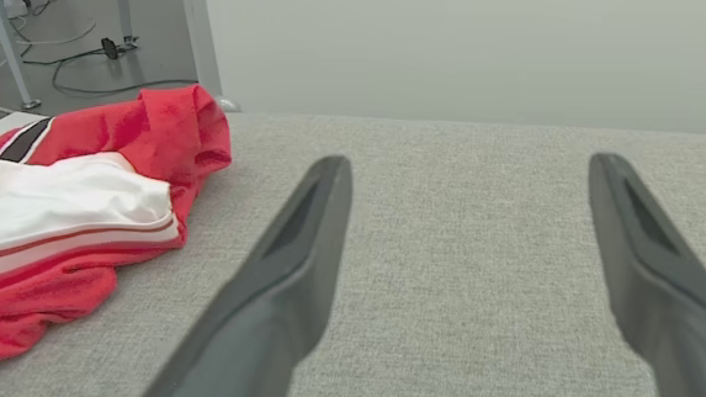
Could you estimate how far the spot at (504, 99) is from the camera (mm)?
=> 687 mm
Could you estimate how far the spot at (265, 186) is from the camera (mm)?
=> 397 mm
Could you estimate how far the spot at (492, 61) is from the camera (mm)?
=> 663 mm
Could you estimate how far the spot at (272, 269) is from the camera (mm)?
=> 82 mm
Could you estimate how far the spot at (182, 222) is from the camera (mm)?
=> 355 mm
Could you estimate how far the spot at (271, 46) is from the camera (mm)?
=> 730 mm
